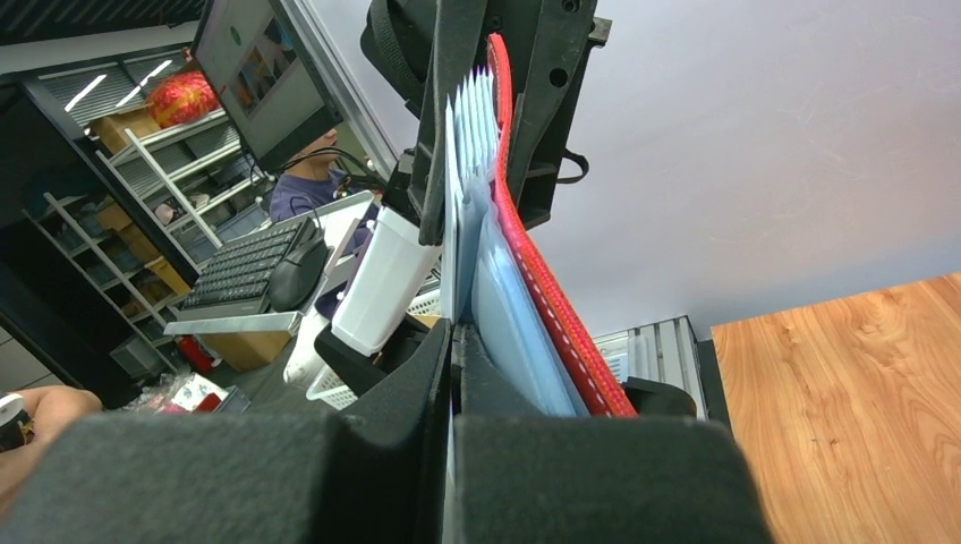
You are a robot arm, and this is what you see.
In camera coordinates, the red cover at pixel (x=598, y=388) has a depth of 4.2 inches.
Seen from the wrist camera, the red cover at pixel (x=598, y=388) is offset from the fingertips by 1.3 inches to the right.
